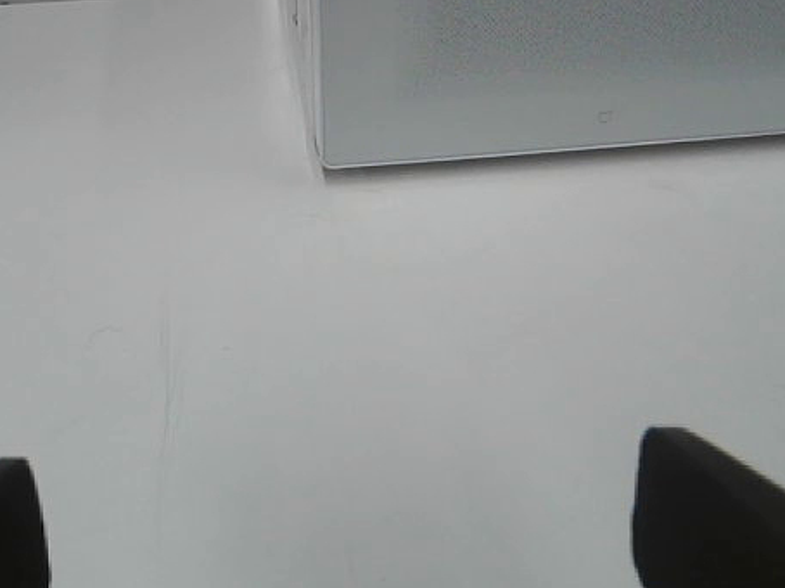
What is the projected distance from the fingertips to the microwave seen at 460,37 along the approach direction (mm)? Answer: 388 mm
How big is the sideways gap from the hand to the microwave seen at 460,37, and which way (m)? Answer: right: 0.072 m
